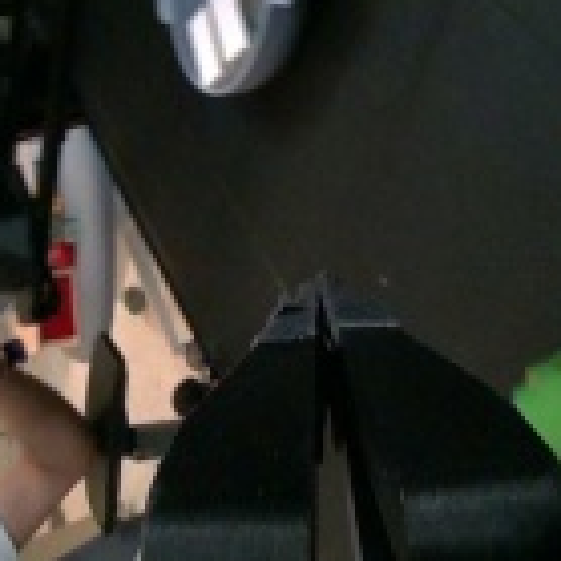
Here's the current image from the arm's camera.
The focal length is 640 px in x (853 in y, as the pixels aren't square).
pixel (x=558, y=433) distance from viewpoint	10.4 in
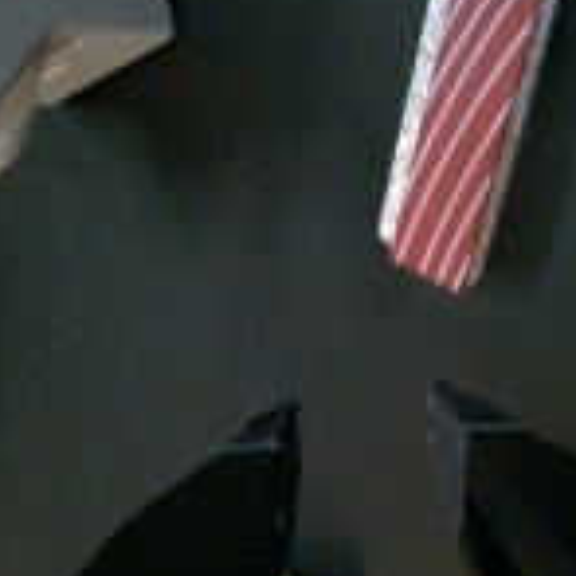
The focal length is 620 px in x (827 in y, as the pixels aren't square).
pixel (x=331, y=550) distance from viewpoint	10.6 in
